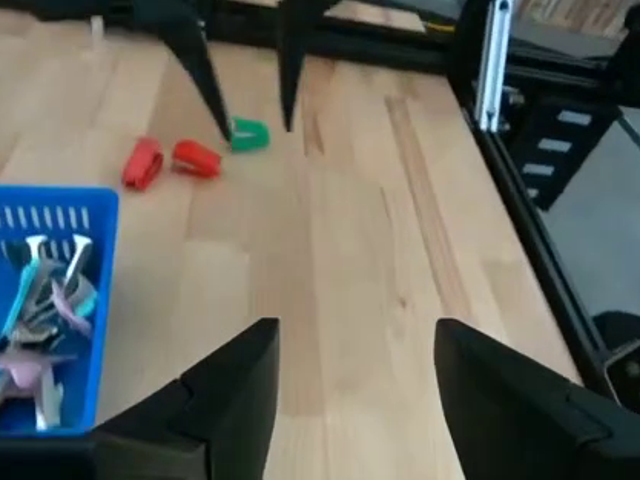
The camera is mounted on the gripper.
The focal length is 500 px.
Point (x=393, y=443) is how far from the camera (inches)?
11.5 inches
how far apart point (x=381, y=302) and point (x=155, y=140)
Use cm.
24.1 centimeters
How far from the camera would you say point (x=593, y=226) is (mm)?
1930 millimeters
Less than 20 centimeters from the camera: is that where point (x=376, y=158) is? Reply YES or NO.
NO
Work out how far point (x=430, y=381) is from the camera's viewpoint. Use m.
0.328 meters
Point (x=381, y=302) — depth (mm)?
364 millimeters
